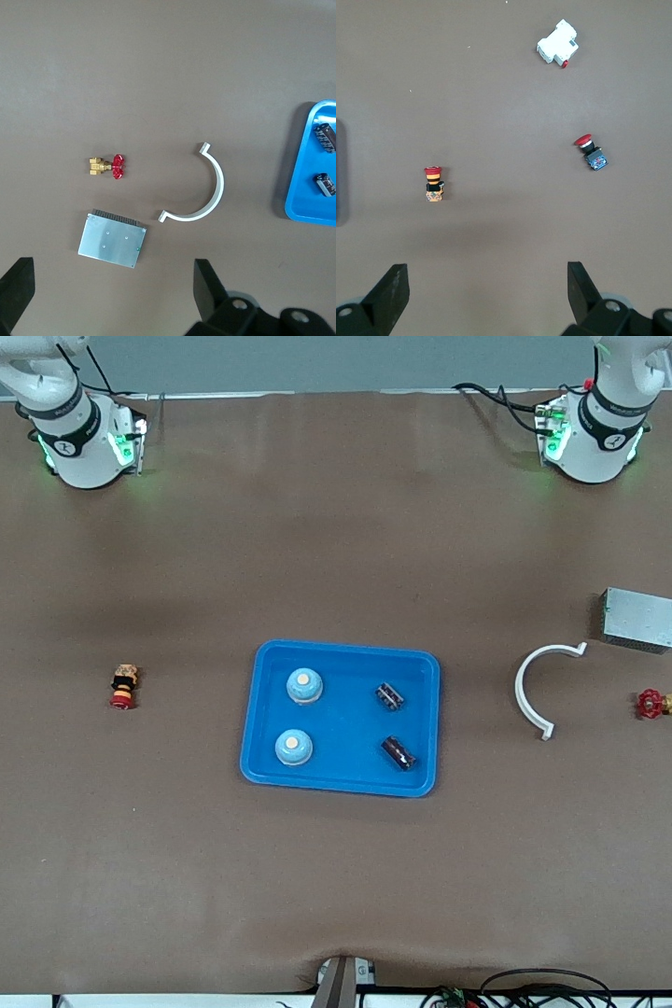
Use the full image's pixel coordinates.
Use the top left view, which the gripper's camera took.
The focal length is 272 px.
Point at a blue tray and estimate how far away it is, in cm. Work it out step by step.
Position in the image: (325, 164)
Edge pixels: (317, 102), (317, 224)
Size in pixels = 224 − 102 = 122 px
True size ≈ 26.4 cm
Distance from the camera = focal length × true size / size in pixels = 272 × 26.4 / 122 = 58.9 cm
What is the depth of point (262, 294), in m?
0.659
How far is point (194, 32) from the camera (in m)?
0.551
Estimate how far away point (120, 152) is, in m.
0.593
